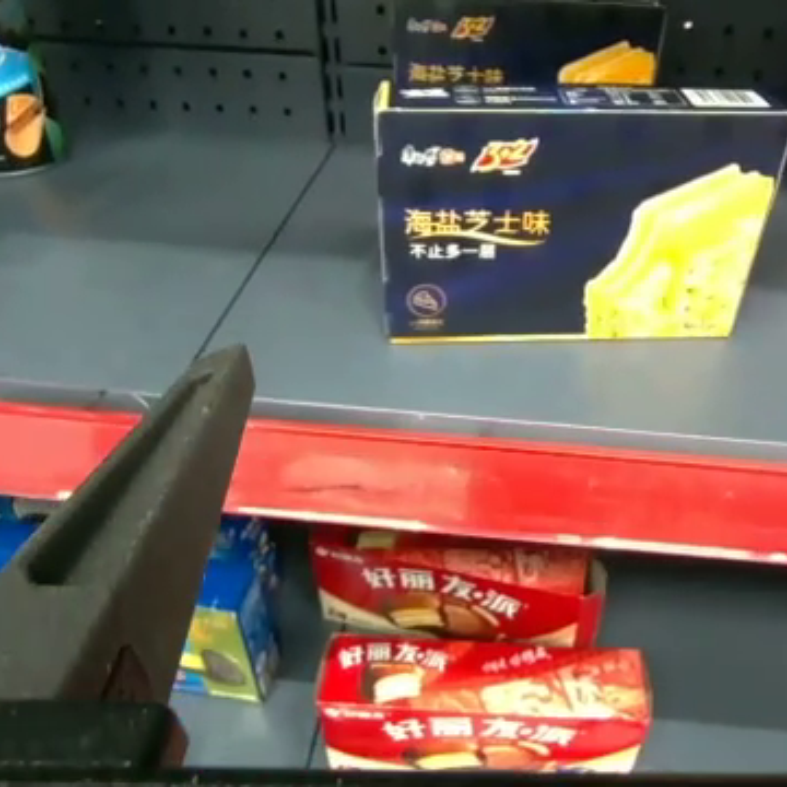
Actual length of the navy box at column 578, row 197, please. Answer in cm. roughly 16.1 centimetres
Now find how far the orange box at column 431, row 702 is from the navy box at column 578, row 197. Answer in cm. roughly 37.5 centimetres
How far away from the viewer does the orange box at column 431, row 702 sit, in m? roughly 0.503 metres
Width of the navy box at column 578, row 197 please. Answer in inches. roughly 4.2 inches
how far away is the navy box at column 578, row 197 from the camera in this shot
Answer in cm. roughly 28.7 centimetres
